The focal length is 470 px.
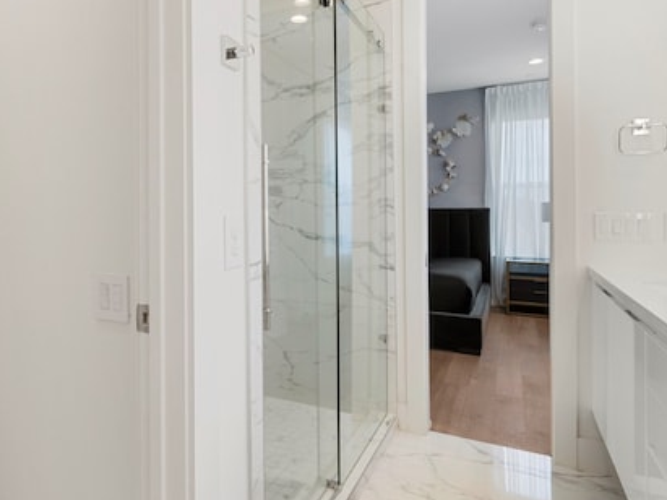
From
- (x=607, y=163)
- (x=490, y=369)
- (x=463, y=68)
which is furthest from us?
(x=463, y=68)

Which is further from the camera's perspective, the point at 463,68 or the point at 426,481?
the point at 463,68

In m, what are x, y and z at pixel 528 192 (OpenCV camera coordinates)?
(2.13, -0.67, 5.61)

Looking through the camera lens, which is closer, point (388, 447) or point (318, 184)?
point (318, 184)

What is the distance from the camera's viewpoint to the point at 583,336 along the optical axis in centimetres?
226

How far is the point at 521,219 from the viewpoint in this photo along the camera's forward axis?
222 inches

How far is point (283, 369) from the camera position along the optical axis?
5.71ft

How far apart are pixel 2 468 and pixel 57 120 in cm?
102

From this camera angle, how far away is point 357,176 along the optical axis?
2.32 metres

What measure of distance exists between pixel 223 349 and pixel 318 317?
92cm

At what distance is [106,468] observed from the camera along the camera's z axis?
3.76ft

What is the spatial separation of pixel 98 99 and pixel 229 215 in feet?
1.45

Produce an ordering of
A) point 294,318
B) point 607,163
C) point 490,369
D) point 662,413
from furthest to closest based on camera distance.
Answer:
point 490,369, point 607,163, point 294,318, point 662,413

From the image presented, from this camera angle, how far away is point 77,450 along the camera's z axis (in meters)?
1.18

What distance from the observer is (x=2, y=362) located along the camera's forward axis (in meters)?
1.28

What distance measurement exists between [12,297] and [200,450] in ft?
2.38

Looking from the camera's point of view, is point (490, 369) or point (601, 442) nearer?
point (601, 442)

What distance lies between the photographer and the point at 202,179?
973mm

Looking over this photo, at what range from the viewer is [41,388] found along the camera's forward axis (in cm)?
122

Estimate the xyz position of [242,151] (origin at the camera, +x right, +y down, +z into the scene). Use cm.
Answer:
(-23, -24, 114)

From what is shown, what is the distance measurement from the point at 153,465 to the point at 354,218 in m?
1.48

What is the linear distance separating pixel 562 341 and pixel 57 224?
6.88ft

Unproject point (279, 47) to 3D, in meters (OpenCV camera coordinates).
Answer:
(-0.20, -0.76, 1.71)
